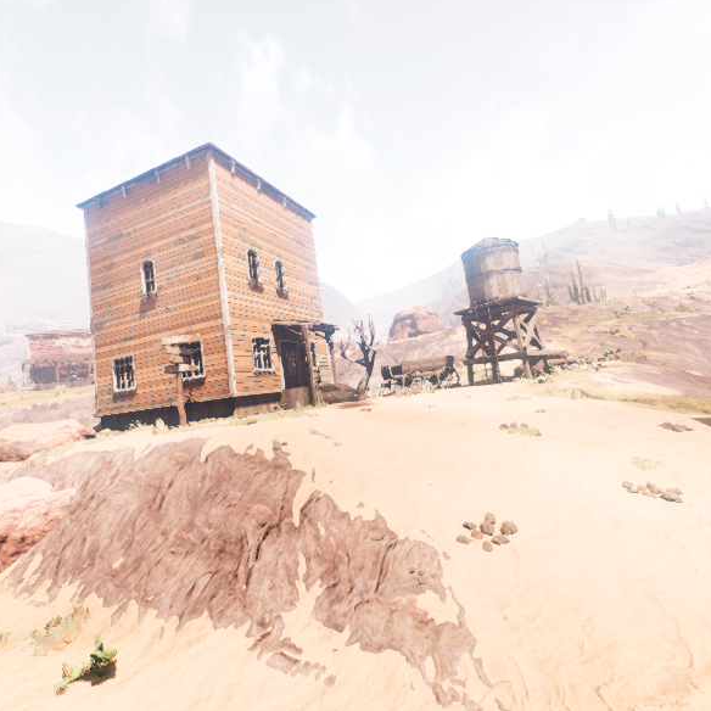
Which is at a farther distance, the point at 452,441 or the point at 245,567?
the point at 452,441

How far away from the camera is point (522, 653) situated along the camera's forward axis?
3471mm

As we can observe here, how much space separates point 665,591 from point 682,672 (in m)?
1.01

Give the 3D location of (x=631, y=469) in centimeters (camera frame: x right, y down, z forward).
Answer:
(502, 207, 705)

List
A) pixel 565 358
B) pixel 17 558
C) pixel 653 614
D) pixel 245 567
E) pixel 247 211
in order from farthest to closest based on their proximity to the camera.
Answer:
pixel 565 358 → pixel 247 211 → pixel 17 558 → pixel 245 567 → pixel 653 614

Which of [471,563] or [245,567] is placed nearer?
[471,563]

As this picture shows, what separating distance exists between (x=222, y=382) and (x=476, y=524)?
12.1 meters

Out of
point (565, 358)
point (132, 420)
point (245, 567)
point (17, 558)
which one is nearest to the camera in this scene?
point (245, 567)

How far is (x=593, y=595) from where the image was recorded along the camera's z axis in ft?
13.0

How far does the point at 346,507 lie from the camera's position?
5.91 meters

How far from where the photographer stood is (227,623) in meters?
5.06

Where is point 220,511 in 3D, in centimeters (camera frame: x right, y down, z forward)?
(-229, 266, 678)

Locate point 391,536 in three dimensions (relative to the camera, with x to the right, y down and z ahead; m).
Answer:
(0.48, 2.39, 5.23)

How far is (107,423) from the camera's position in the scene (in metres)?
18.2

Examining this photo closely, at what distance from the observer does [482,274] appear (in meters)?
17.2

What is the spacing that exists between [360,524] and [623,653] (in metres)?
3.14

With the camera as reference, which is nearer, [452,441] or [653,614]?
[653,614]

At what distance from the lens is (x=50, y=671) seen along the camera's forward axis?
507cm

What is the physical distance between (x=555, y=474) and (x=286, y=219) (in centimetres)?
1806

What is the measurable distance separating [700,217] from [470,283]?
3230 inches

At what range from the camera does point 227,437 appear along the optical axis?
8762 mm

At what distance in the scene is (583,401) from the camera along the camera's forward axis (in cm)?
1315

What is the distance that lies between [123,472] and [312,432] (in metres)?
4.51
